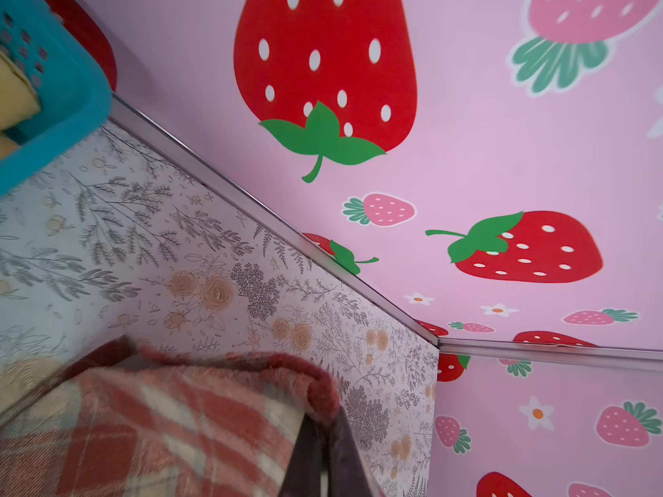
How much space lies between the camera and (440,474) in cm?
66.0

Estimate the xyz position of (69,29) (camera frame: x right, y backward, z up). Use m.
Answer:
(-0.242, -0.260, 0.189)

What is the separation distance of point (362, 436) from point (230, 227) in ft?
1.34

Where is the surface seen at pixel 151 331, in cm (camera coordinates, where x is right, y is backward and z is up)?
(-19.2, -28.7, -8.3)

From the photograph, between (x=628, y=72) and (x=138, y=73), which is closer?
(x=628, y=72)

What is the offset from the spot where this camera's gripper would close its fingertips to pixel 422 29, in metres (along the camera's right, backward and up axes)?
(0.066, -0.111, 0.198)

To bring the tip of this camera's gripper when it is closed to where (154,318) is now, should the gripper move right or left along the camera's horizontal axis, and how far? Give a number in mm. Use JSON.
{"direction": "left", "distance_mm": 187}

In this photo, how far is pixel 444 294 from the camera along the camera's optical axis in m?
0.55

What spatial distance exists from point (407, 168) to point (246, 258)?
232 mm

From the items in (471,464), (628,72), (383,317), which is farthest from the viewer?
(471,464)

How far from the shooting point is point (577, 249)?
13.73 inches

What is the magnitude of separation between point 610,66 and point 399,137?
14.6 cm

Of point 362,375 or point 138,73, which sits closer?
point 138,73

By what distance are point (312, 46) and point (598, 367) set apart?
2.500 ft

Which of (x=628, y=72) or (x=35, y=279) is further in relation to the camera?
(x=35, y=279)

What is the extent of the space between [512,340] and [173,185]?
2.495ft

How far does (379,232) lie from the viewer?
421mm

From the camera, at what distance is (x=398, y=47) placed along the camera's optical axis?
21.5 centimetres

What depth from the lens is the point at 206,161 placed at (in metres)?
0.37

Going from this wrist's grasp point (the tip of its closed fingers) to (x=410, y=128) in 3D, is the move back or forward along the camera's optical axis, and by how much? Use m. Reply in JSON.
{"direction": "forward", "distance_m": 0.176}

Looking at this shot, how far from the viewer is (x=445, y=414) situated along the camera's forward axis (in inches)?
28.18

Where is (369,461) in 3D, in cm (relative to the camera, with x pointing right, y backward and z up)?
(6.8, -49.1, -36.3)

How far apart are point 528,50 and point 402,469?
662 mm

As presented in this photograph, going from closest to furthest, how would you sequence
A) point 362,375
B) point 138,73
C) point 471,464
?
point 138,73 → point 362,375 → point 471,464

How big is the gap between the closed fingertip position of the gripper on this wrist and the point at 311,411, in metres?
0.01

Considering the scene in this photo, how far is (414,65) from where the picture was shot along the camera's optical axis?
0.731ft

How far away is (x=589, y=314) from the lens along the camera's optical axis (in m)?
0.47
